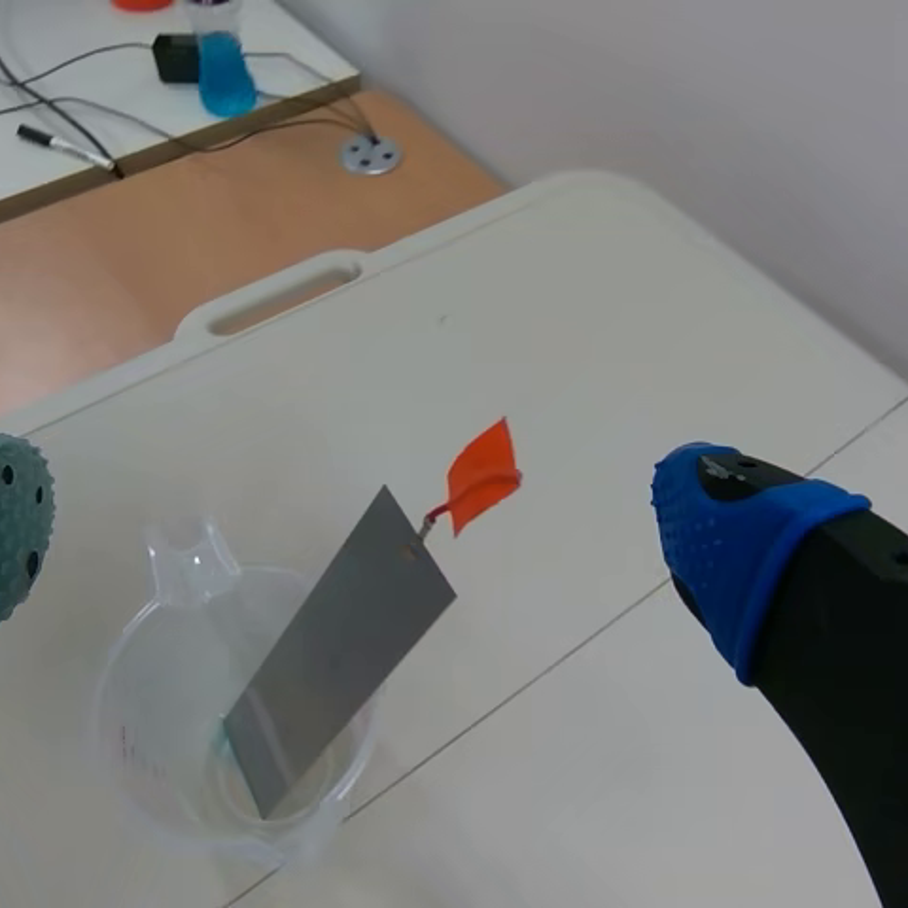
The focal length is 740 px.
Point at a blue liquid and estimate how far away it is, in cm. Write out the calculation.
Pixel: (227, 86)
Endpoints: (198, 80), (246, 68)
Apparent size = sqrt((246 - 198)^2 + (80 - 68)^2) = 49 px
Physical size ≈ 5.9 cm
Depth = focal length * physical size / apparent size = 740 * 5.9 / 49 = 89.1 cm
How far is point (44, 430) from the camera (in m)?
0.40
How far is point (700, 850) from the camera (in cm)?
30.8
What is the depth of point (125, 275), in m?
0.76
